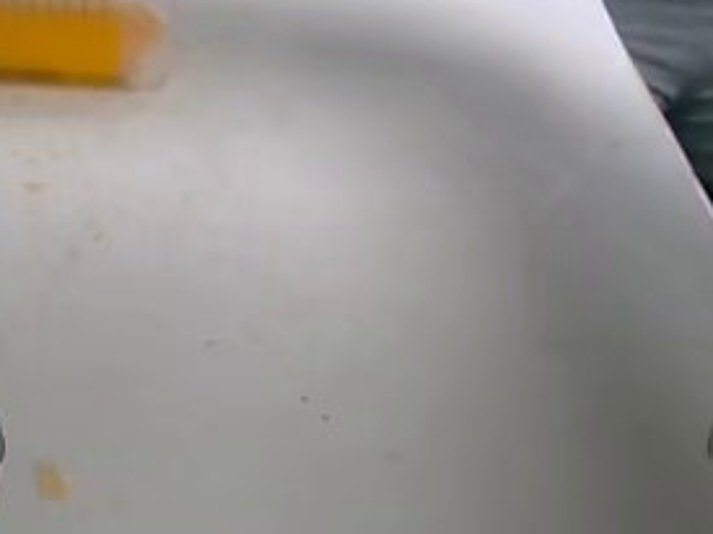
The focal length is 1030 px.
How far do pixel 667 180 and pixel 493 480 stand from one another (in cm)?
15.3

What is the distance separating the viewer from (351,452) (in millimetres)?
188

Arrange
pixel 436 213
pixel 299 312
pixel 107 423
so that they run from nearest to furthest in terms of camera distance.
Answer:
pixel 107 423
pixel 299 312
pixel 436 213

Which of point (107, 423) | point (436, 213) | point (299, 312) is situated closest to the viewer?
point (107, 423)

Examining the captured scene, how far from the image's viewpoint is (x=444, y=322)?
0.229 m

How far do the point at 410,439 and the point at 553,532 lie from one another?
3.2 centimetres

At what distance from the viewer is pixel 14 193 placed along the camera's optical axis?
24.3cm

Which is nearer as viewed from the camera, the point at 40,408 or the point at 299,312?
the point at 40,408

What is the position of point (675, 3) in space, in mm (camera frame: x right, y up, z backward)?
(326, 270, -1110)

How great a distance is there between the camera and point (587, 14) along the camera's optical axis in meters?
0.426

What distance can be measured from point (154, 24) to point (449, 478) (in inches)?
7.00

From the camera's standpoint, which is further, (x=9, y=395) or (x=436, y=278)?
(x=436, y=278)

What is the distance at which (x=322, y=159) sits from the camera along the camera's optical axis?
0.285m

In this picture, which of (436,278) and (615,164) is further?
(615,164)

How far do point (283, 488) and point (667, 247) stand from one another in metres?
0.143

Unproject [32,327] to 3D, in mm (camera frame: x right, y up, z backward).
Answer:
(-66, -12, -202)

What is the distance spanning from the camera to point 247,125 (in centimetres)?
29.3

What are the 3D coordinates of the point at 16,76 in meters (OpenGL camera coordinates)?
(-0.099, 0.056, -0.294)

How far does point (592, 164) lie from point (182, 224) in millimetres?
130

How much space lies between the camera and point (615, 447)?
0.666 feet

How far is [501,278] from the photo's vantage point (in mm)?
249

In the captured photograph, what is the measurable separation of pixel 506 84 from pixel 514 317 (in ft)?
0.444

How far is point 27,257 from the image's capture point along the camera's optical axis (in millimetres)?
223
